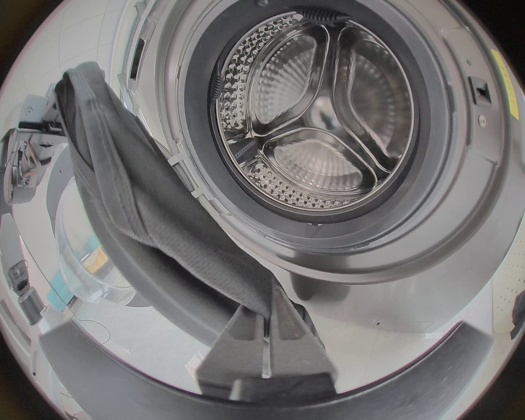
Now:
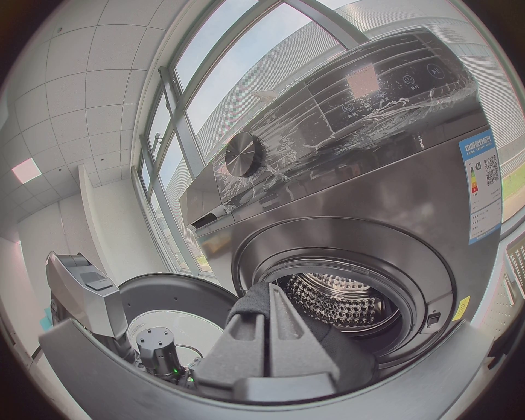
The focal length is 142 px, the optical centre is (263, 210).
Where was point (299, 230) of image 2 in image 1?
out of view
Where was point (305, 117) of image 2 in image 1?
out of view
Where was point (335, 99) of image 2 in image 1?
out of view
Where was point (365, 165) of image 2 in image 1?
out of view
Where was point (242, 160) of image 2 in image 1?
out of view
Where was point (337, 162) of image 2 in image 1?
out of view
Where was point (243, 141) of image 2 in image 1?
out of view
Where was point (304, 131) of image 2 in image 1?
out of view
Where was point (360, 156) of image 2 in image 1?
out of view
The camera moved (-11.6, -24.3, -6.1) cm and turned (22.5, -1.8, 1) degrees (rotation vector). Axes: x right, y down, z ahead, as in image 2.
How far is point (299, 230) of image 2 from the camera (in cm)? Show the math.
Same point in image 1: out of view, so can't triangulate
Depth by eye: about 18.8 cm
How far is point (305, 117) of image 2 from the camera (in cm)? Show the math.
Same point in image 1: out of view, so can't triangulate
Depth by eye: about 12.7 cm
